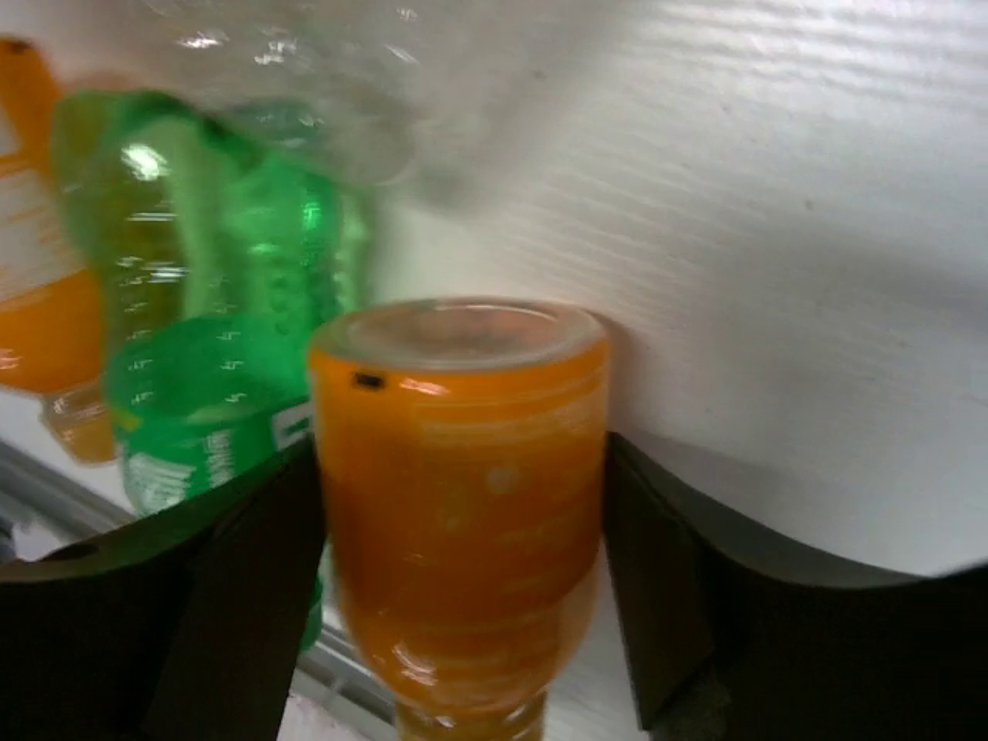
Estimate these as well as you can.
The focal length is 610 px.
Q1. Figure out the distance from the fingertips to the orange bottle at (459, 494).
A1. roughly 4.0 cm

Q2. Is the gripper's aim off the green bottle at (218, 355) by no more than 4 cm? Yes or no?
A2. no

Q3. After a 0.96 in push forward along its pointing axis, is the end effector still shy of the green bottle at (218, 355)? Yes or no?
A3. no

